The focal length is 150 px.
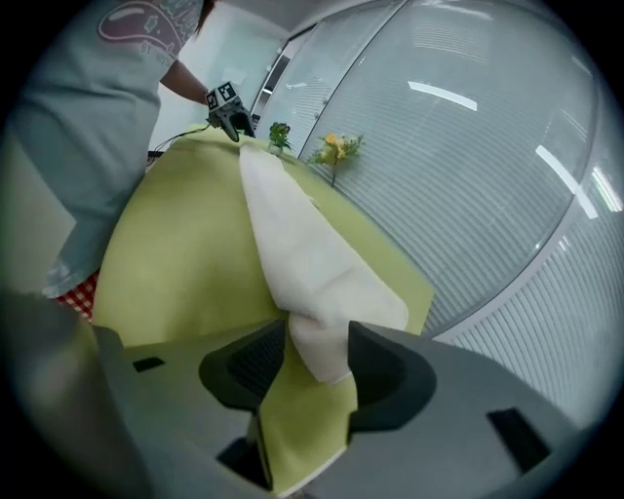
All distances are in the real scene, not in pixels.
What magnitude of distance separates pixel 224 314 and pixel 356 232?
0.332 meters

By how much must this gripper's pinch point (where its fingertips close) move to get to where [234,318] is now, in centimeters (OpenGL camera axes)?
(-6.1, -0.4, -0.3)

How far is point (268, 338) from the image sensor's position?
7.7cm

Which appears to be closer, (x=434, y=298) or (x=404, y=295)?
(x=404, y=295)

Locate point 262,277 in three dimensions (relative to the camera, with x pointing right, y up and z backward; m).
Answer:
(-0.056, -0.028, -0.153)

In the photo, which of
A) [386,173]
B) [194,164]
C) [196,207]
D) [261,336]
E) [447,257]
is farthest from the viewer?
[386,173]

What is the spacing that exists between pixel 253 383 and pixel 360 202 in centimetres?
60.5

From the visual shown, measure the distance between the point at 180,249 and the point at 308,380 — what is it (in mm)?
172

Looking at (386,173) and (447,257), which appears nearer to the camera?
(447,257)

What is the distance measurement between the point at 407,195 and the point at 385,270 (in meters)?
0.302

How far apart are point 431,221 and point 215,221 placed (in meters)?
0.531

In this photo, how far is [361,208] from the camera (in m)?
0.557

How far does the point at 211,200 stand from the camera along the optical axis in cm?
19.4

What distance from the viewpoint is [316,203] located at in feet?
1.228

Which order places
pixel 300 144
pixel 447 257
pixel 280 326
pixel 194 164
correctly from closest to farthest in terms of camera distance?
pixel 280 326, pixel 194 164, pixel 447 257, pixel 300 144

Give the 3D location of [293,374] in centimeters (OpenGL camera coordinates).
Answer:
(-1.7, -10.1, -9.9)

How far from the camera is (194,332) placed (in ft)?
0.276

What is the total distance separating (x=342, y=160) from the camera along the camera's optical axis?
1.900 feet

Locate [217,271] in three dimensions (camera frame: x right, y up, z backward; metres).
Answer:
(-0.095, -0.020, -0.130)

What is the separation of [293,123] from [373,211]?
34.70 inches

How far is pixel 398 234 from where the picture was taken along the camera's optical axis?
1.510ft

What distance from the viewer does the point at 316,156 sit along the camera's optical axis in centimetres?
61.9

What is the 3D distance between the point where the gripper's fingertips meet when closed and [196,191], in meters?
0.250

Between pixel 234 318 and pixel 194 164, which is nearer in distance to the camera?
pixel 234 318

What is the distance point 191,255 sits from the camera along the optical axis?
0.124 m

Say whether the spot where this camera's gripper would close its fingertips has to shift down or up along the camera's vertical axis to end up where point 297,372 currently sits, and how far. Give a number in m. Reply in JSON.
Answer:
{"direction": "down", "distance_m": 0.047}

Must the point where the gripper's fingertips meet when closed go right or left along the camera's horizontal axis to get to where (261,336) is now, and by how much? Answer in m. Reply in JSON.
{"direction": "left", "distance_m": 0.022}
